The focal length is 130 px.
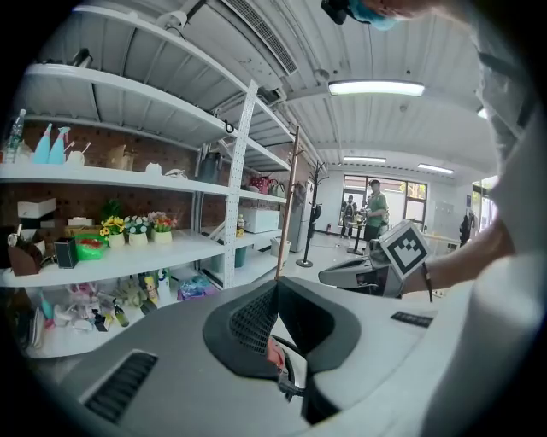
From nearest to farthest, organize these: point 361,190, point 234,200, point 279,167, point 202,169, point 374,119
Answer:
point 202,169 → point 234,200 → point 279,167 → point 374,119 → point 361,190

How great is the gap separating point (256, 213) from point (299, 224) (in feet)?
4.490

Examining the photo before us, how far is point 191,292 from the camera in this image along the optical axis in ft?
2.522

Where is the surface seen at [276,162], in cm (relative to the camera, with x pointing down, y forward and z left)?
(-61.2, 133.3, -0.4)

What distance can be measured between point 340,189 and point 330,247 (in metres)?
2.758

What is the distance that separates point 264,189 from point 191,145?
874 mm

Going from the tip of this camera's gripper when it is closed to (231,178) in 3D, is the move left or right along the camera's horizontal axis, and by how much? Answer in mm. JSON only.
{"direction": "left", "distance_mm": 322}

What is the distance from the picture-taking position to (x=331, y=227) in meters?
4.996

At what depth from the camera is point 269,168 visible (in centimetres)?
173.6

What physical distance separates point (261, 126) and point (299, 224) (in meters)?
1.791

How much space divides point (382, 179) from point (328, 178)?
2238 mm

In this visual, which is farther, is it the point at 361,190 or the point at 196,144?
the point at 361,190

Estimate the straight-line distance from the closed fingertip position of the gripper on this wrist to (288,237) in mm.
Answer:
2507

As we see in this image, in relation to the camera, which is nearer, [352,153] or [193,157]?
[193,157]

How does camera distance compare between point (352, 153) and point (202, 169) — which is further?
point (352, 153)

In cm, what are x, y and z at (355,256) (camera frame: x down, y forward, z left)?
(89.9, 271.8, -187.1)

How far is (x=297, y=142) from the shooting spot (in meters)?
1.088

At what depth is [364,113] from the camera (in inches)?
69.15

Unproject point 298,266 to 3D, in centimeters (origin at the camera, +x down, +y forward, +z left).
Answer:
(78.1, 200.0, -36.6)

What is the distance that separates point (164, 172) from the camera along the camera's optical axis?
3.039 ft

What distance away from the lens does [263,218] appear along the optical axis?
140.0 centimetres

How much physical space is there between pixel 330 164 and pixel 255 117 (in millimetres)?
4556

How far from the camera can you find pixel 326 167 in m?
4.888

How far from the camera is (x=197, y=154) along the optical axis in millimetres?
1135

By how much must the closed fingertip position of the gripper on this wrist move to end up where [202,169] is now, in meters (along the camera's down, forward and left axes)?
(-0.374, 0.631, 0.481)

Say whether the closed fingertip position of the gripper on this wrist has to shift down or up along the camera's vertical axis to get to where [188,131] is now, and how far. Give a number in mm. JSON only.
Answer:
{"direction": "up", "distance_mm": 704}

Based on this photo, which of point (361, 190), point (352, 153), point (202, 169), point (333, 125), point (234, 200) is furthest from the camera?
point (361, 190)
